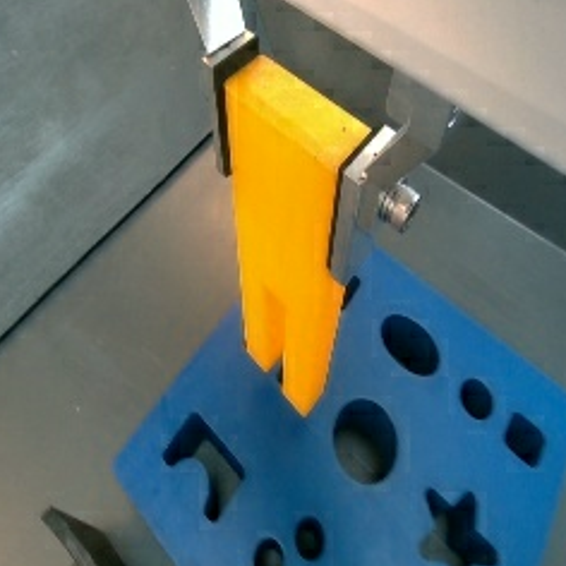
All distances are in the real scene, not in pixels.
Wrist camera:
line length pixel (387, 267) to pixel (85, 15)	36 centimeters
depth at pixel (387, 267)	31 centimeters
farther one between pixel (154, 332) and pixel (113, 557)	pixel (154, 332)
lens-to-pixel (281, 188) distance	13 centimeters
